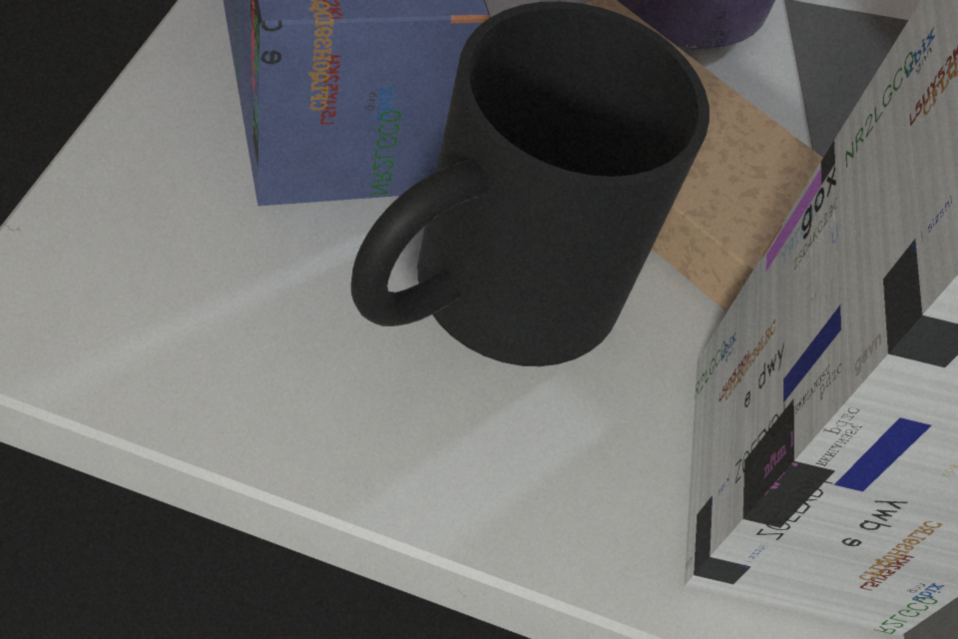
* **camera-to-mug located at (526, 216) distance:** 283 mm
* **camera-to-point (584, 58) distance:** 320 mm
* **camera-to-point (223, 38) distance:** 396 mm
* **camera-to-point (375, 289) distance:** 285 mm
